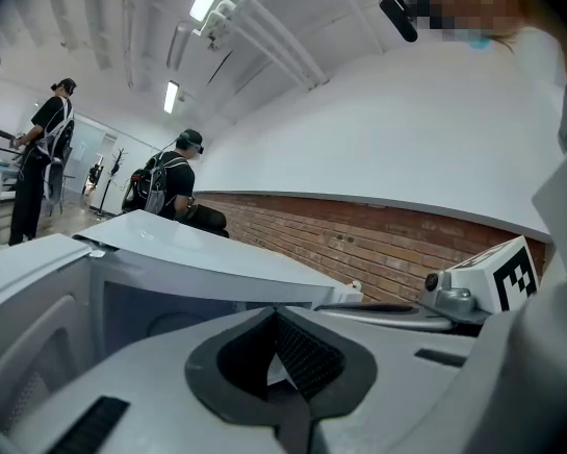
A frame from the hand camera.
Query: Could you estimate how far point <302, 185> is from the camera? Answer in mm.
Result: 1149 millimeters, roughly.
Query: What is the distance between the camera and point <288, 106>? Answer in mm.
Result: Looks like 1692 millimeters.
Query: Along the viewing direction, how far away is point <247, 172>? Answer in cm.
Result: It's roughly 184 centimeters from the lens.
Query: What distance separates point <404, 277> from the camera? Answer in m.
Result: That's 0.66 meters.
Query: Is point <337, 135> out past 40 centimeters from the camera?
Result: yes
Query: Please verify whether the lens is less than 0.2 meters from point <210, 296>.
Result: yes
